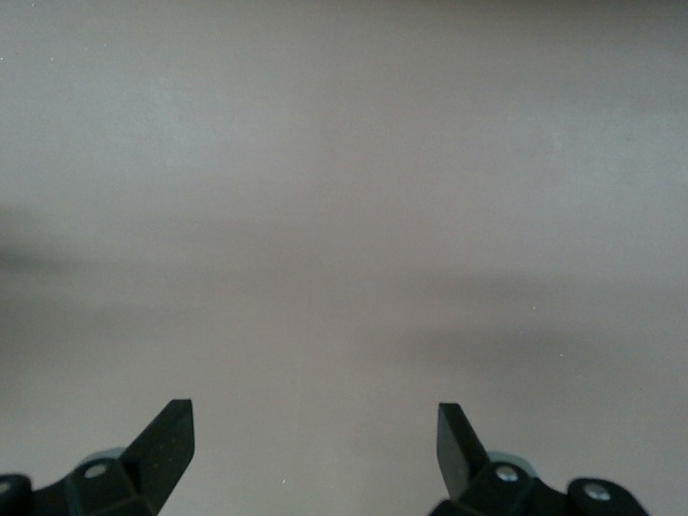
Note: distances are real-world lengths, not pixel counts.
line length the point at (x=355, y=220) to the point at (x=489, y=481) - 440 millimetres.
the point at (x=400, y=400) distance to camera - 569 millimetres.
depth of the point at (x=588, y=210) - 528 millimetres.
